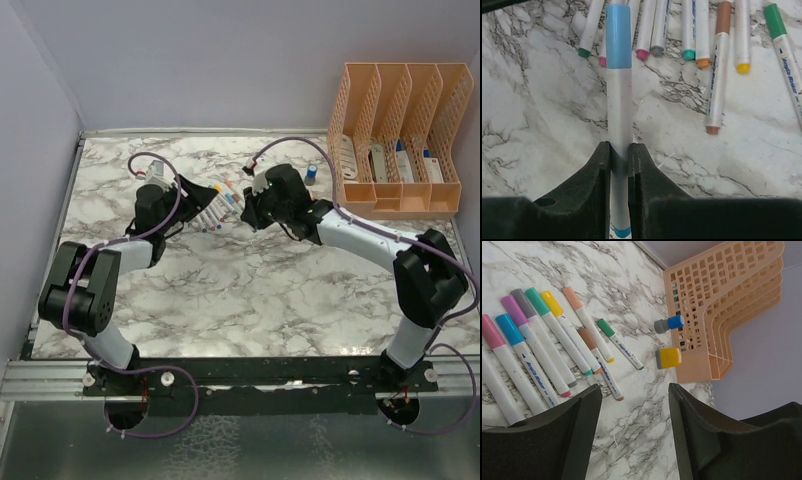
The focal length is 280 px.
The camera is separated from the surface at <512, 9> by two hundred ninety-six millimetres.
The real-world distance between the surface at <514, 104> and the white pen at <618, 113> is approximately one hundred ninety-five millimetres.
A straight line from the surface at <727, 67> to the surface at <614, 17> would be one hundred fifty-eight millimetres long.
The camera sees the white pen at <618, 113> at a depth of one hundred thirty-six millimetres.
